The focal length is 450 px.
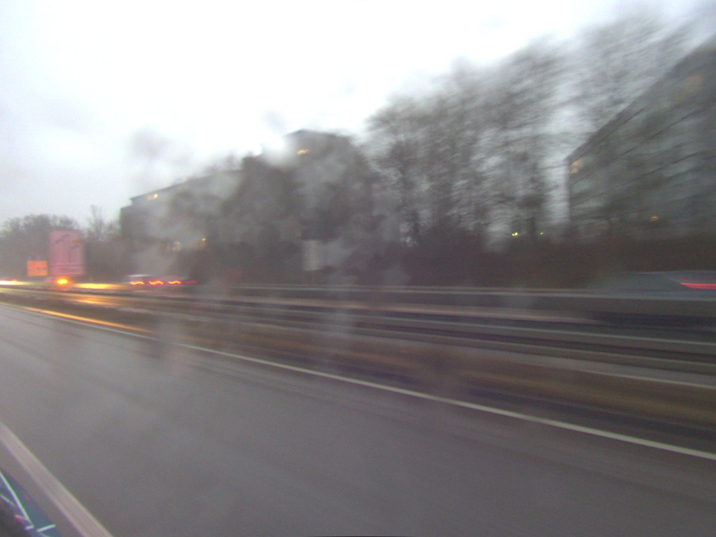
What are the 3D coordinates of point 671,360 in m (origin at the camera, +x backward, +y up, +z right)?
(-4.60, -0.92, 3.26)

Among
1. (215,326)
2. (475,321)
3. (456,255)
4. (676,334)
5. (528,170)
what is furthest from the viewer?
(456,255)

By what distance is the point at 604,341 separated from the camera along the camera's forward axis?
4999 mm

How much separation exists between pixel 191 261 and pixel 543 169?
39021mm

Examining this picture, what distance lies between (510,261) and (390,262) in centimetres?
877

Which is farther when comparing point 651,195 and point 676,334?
point 651,195

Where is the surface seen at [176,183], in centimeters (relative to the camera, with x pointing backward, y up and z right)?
(-5330, 984, -2150)

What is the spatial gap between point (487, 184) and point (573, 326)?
2016cm

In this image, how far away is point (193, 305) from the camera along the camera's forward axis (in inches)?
445

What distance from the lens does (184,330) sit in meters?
11.0

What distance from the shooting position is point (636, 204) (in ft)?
83.2

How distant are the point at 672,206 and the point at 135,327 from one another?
81.9 feet

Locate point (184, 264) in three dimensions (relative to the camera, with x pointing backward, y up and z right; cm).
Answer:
(-5579, 49, -2160)

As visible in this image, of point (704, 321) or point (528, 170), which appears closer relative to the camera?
point (704, 321)

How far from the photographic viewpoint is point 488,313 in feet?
20.9

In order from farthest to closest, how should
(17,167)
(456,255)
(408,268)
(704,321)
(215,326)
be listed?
(456,255), (408,268), (17,167), (215,326), (704,321)

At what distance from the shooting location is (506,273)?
93.2 feet

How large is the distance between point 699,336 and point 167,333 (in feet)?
35.7

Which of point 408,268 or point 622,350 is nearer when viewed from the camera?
point 622,350

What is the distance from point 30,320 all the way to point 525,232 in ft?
83.4

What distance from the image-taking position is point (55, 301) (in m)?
21.4

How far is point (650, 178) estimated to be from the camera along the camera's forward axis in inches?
966

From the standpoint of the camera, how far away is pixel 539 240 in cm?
2610
